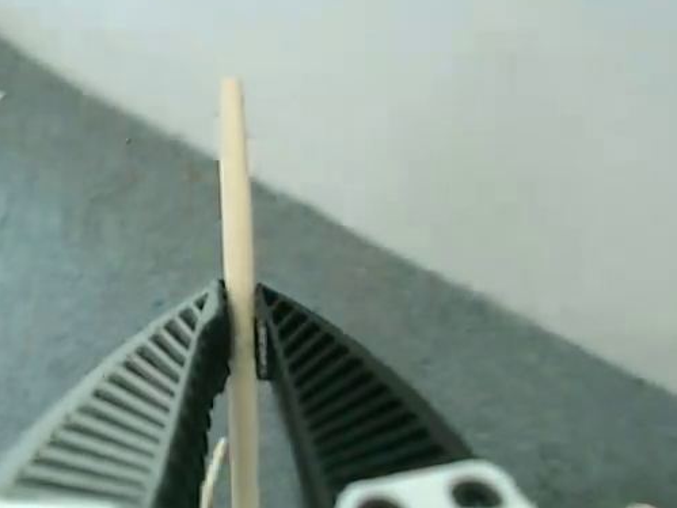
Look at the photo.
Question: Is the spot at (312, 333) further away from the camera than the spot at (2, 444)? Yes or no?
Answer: no

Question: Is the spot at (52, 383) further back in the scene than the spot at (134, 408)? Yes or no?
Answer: yes

